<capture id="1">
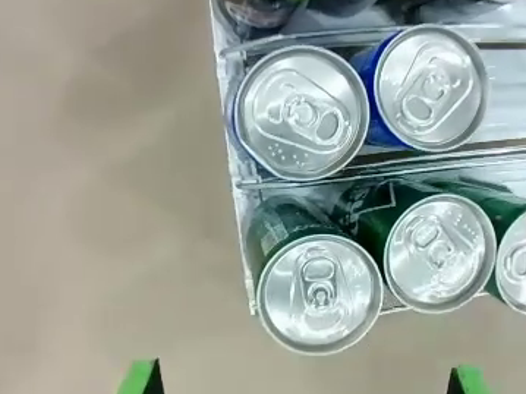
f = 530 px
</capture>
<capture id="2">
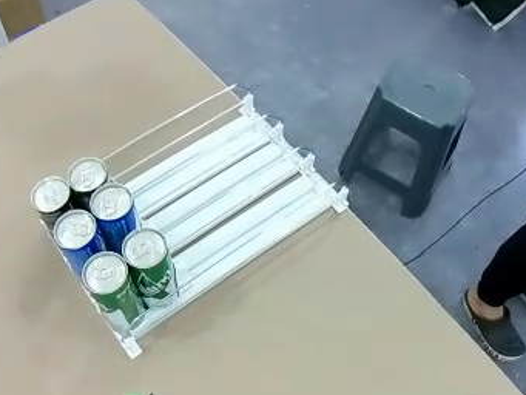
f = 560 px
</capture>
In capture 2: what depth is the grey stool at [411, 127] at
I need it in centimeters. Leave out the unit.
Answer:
158.1
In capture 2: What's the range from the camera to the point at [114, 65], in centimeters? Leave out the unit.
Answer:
96.1
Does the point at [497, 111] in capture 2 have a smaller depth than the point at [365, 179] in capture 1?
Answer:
Nope
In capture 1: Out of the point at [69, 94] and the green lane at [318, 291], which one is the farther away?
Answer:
point at [69, 94]
